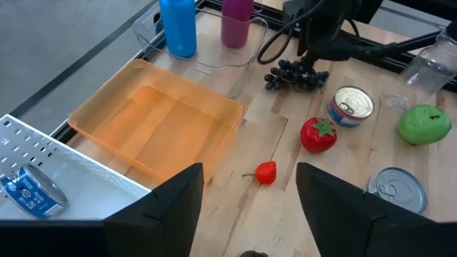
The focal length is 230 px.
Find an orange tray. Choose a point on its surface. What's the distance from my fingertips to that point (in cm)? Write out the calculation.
Where the fingertips would meet: at (251, 171), depth ≈ 11.0 cm
Orange tray: at (153, 117), depth ≈ 47.7 cm
Ahead = object depth - fingertip depth = 47.7 - 11.0 = 36.7 cm
Right of the fingertips ≈ -16.9 cm
Down from the fingertips ≈ -4.6 cm
Straight-line distance = √(ahead² + right² + down²) = √(36.7² + (-16.9)² + (-4.6)²) = 40.7 cm
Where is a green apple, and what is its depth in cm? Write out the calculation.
Location: (424, 126)
Opposite edges: (424, 105), (424, 143)
Apparent size = 143 - 105 = 38 px
Actual size ≈ 7.6 cm
Distance = focal length × actual size / apparent size = 230 × 7.6 / 38 = 46.0 cm
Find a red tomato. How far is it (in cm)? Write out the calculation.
Location: (318, 132)
Opposite edges: (300, 135), (336, 135)
Apparent size = 336 - 300 = 36 px
Actual size ≈ 6.4 cm
Distance = focal length × actual size / apparent size = 230 × 6.4 / 36 = 40.9 cm
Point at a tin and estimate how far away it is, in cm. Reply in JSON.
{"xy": [394, 185], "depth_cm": 40.2}
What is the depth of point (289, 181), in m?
0.42
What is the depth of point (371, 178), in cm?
44.0
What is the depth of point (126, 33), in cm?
193.9
